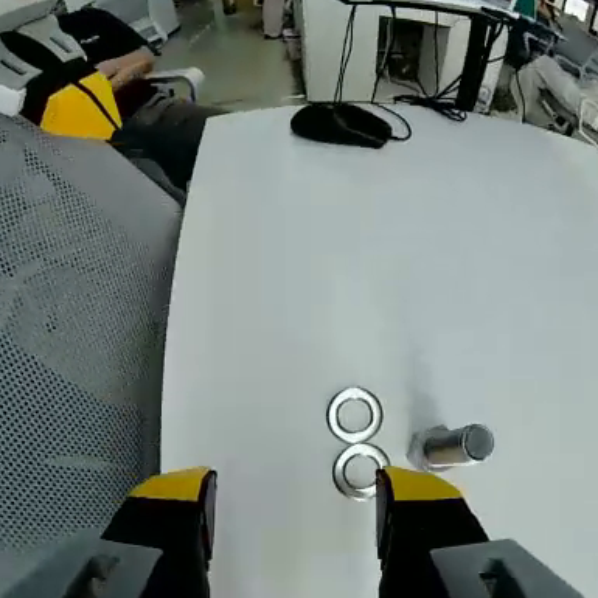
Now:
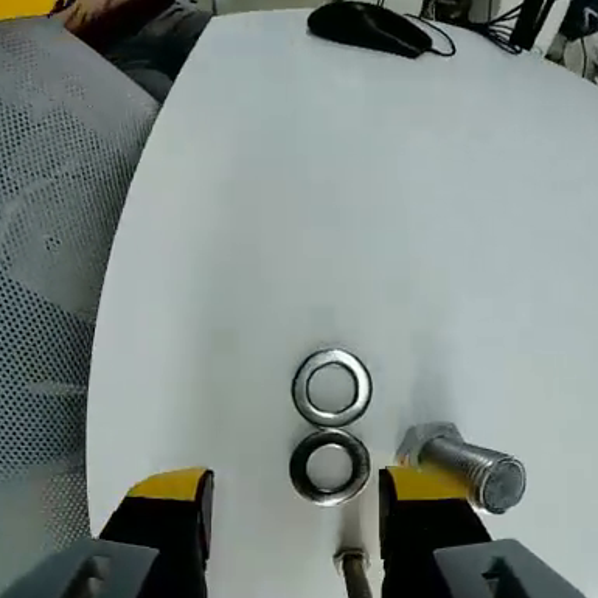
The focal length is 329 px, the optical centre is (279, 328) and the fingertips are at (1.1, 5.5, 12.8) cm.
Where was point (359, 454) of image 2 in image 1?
[381, 458]
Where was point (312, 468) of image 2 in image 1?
[349, 473]
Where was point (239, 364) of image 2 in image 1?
[283, 407]
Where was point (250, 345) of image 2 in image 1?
[289, 393]
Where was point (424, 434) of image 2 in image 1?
[424, 435]
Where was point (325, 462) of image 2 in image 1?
[357, 467]
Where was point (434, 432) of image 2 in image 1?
[430, 432]
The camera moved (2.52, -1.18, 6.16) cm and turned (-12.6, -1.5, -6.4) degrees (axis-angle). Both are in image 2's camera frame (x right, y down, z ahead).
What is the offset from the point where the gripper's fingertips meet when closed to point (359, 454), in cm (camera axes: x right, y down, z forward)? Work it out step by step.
Same point in image 1: (381, 458)
Lens distortion: too large to triangulate
Depth by eye ≈ 13.9 cm
Right of the camera ≈ 3.6 cm
Down from the camera ≈ 5.7 cm
Offset = (right, down, depth) - fingertips = (3.6, 5.7, 13.9) - (1.1, 5.5, 12.8) = (2.5, 0.2, 1.1) cm
Between the fingers? maybe
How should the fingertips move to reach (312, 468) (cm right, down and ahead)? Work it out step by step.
Same point in image 1: (349, 473)
Lens distortion: too large to triangulate
Depth by eye ≈ 14.2 cm
Right of the camera ≈ 1.5 cm
Down from the camera ≈ 6.5 cm
Offset = (right, down, depth) - fingertips = (1.5, 6.5, 14.2) - (1.1, 5.5, 12.8) = (0.4, 1.0, 1.4) cm
Between the fingers? maybe
